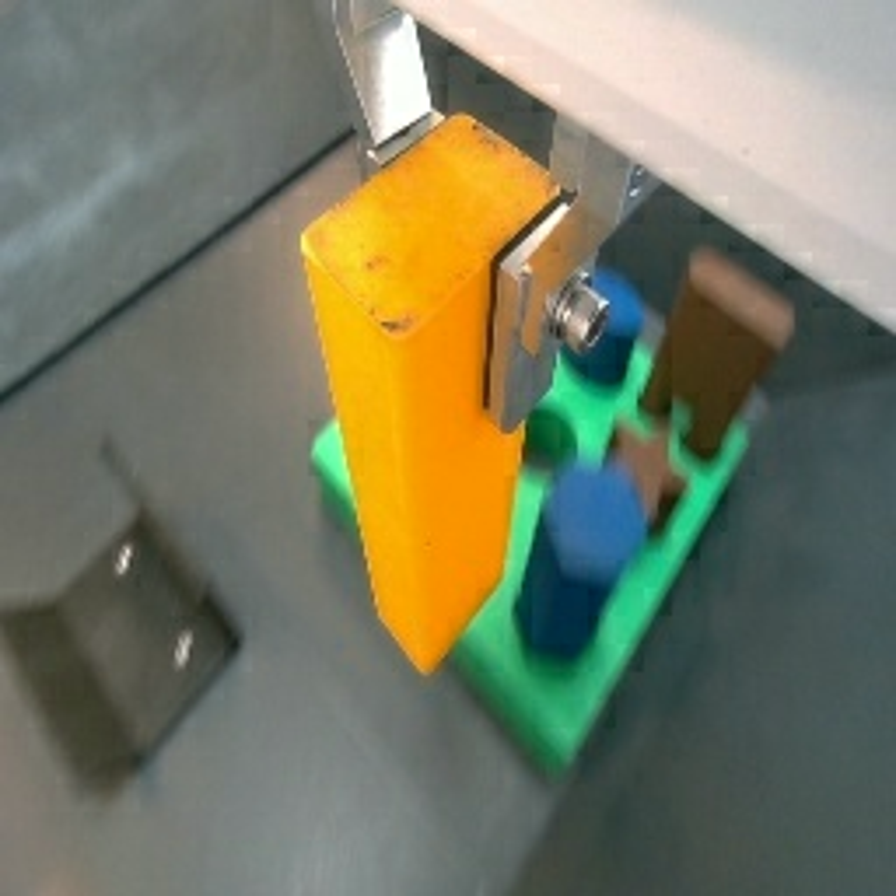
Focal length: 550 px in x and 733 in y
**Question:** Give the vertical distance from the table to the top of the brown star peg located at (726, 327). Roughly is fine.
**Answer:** It reaches 151 mm.

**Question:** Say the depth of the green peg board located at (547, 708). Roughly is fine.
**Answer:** The green peg board located at (547, 708) sits about 319 mm away.

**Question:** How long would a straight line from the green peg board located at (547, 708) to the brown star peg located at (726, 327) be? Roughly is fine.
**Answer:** My estimate is 201 mm.

